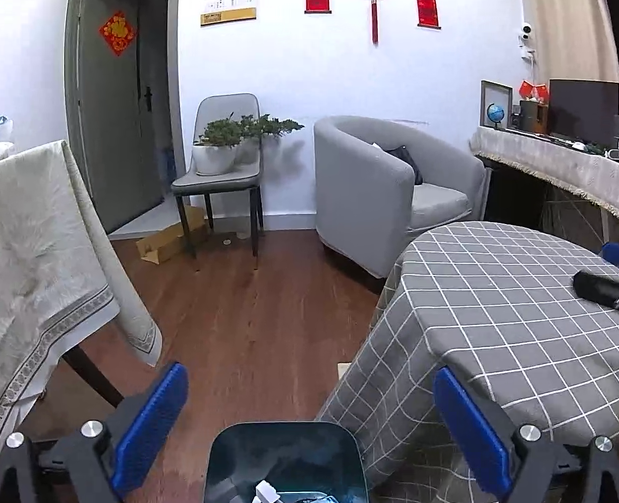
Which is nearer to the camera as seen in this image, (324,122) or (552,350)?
(552,350)

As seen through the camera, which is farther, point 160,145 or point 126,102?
point 160,145

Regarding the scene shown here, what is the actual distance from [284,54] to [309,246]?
1.08 meters

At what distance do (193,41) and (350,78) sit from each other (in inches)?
35.91

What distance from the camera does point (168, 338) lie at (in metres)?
1.00

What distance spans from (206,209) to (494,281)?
5.299ft

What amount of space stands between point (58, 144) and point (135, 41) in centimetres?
246.1

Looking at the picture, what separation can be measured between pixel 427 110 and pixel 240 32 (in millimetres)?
1140

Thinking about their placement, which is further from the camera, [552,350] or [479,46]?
[479,46]

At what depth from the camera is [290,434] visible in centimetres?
43.4

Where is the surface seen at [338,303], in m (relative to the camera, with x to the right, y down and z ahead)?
(0.114, 0.201, 1.190)

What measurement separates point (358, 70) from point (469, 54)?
71.5 cm

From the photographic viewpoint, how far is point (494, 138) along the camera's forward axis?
4.687ft

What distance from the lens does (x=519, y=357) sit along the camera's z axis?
0.724 ft

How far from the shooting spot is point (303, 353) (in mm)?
947

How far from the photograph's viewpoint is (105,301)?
15.51 inches

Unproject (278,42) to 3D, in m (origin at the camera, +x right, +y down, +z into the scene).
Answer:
(-0.167, -1.152, 1.411)

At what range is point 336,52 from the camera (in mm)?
1442

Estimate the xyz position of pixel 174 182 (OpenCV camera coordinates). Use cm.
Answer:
(-61.4, -32.6, 130.7)

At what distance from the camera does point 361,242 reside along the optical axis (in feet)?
3.92

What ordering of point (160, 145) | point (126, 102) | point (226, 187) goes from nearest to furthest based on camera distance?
point (226, 187), point (126, 102), point (160, 145)

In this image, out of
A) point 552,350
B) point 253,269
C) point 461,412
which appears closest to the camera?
point 461,412

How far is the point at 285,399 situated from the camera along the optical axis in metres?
0.78
